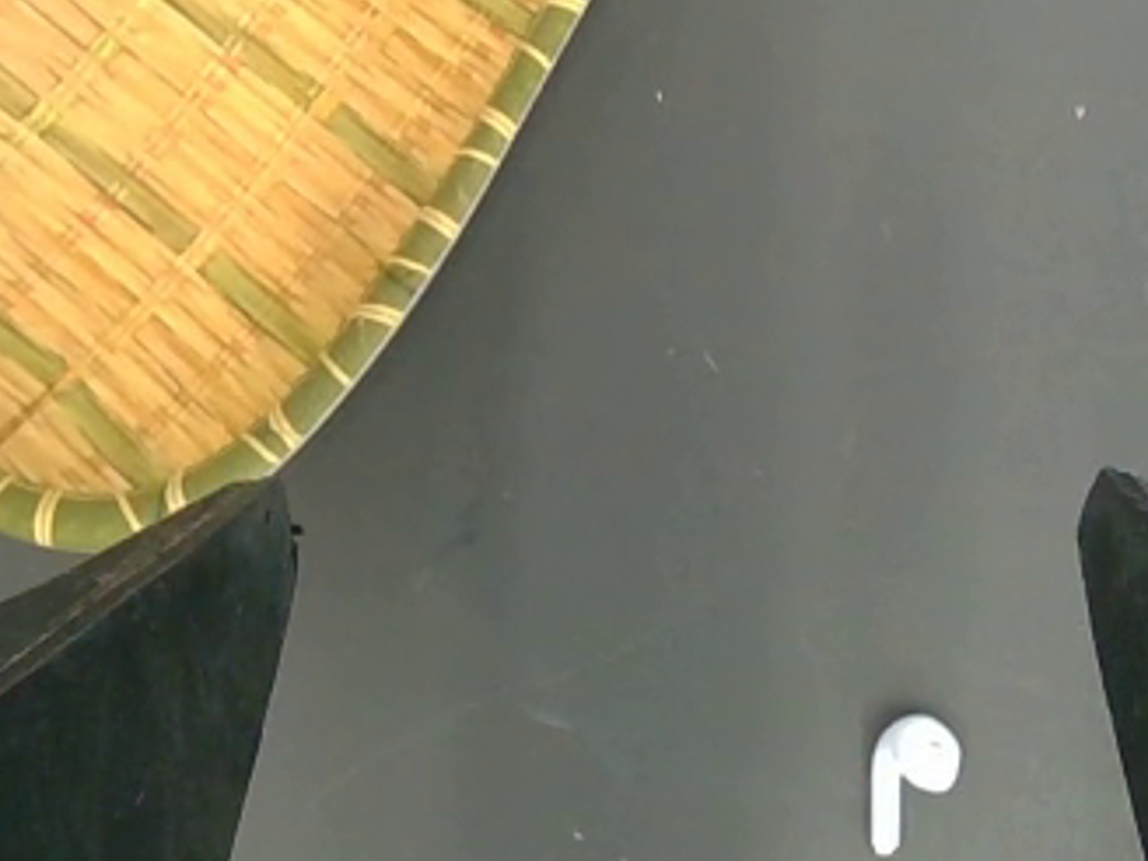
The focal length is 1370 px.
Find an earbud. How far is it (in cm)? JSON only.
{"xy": [915, 754], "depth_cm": 30.6}
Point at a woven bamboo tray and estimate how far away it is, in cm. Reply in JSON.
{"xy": [82, 152], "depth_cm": 33.0}
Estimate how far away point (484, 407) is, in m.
0.327
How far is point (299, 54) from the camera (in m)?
0.331
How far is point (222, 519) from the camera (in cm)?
13.3
